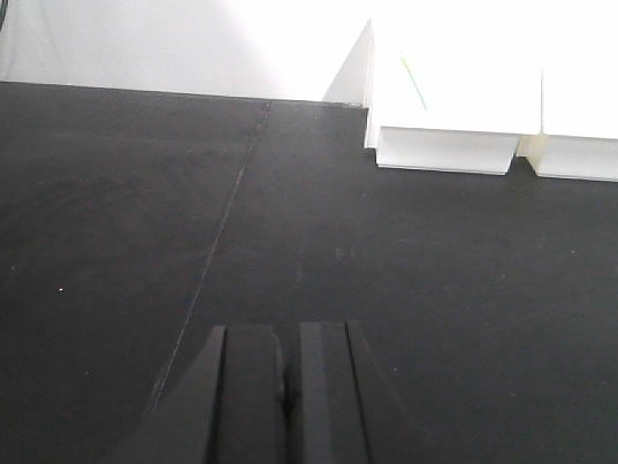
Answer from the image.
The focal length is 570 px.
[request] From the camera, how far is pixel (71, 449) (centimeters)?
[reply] 28.3 centimeters
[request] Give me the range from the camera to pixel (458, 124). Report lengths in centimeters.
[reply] 54.1 centimeters
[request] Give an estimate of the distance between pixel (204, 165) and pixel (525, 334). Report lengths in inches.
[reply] 13.5 inches
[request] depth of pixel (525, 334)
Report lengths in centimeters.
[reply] 37.7 centimeters
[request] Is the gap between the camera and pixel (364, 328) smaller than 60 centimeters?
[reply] yes
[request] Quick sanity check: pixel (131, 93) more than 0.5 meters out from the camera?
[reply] yes
